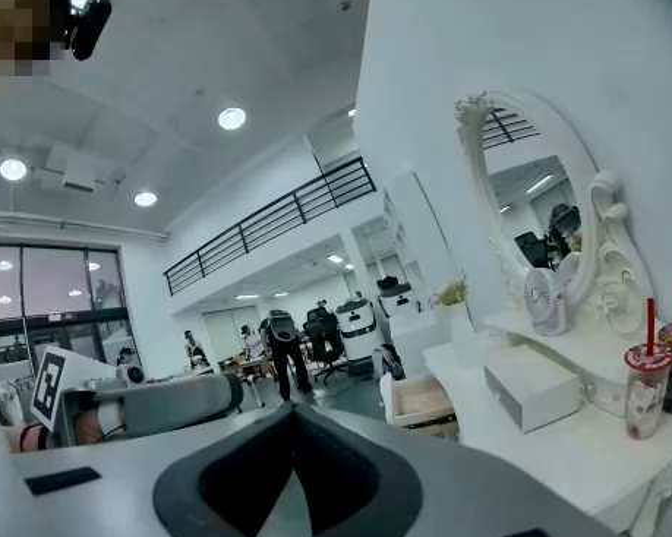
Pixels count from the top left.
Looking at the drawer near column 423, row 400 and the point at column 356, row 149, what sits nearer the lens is the drawer near column 423, row 400.
